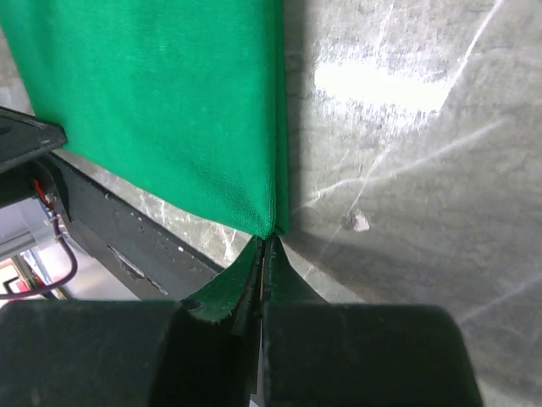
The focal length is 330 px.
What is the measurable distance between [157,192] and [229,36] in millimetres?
122

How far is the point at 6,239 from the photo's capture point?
2.106 ft

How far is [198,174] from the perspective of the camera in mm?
166

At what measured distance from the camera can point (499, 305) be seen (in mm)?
100

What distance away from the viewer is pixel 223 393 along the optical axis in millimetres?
61

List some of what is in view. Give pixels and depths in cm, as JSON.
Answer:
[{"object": "green cloth", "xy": [162, 103], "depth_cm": 16.3}]

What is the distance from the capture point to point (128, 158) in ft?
0.706

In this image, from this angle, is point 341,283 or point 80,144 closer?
point 341,283

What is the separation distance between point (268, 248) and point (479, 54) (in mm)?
88

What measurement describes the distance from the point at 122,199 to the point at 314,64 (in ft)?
0.722

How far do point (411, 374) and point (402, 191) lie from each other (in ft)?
0.271

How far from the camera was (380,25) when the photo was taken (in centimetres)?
8.9

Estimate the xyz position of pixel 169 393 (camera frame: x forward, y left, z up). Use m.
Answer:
(0.034, 0.011, -0.020)

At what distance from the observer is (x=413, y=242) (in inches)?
4.34

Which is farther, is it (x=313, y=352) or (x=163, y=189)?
(x=163, y=189)

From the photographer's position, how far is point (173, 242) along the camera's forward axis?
0.782ft

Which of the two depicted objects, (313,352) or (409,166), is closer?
(313,352)

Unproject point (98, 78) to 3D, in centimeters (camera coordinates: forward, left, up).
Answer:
(19.5, 10.6, 7.3)
